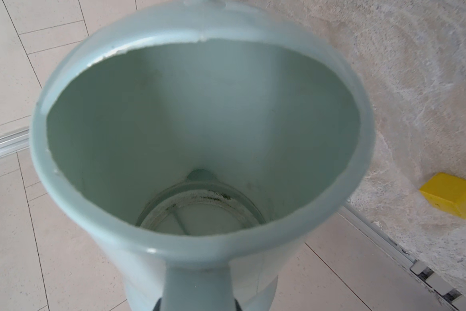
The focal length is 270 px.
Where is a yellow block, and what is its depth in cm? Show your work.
Pixel: (449, 194)
Edge pixels: (441, 210), (452, 175)
Size in the image = √((452 - 441)² + (210 - 175)²) = 37 px
True size ≈ 3.4 cm
Depth = focal length · true size / size in the image = 270 · 3.4 / 37 = 24.8 cm
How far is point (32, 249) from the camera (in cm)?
43.5
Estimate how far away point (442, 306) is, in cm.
34.4
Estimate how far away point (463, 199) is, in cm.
24.4
